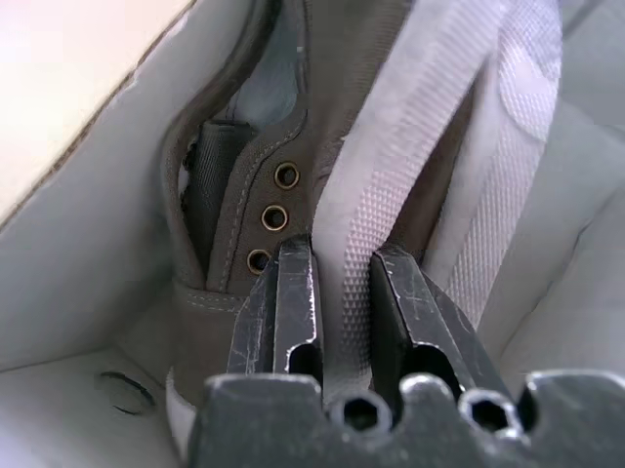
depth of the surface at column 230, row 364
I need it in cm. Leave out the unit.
6.2

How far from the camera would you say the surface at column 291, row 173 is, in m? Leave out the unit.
0.106

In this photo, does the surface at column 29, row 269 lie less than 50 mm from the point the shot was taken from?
No

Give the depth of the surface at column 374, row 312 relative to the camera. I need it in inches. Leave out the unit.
3.2

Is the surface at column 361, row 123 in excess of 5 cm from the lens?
Yes

